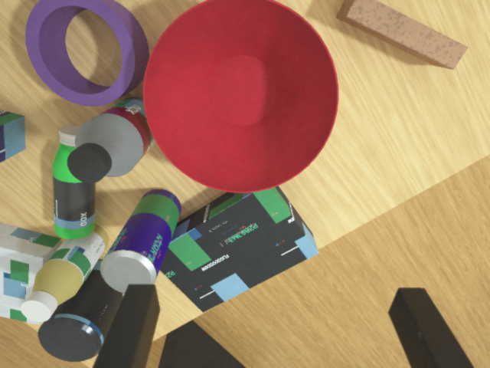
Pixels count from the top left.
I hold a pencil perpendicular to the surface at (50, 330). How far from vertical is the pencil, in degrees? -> 1 deg
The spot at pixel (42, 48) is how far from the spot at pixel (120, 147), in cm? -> 13 cm
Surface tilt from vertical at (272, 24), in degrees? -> 33 deg
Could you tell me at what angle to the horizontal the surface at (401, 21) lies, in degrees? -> 0 deg
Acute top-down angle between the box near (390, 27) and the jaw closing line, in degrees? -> 21 deg
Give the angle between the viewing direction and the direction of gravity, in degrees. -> 26 deg
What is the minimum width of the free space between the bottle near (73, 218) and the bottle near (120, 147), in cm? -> 2 cm
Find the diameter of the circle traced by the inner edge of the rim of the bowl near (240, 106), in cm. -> 17 cm
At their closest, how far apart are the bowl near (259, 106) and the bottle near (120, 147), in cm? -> 1 cm
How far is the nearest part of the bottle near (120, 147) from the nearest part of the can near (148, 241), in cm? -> 6 cm
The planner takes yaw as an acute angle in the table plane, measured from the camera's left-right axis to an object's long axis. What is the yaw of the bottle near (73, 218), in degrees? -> 77 deg
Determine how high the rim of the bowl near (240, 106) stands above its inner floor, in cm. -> 7 cm
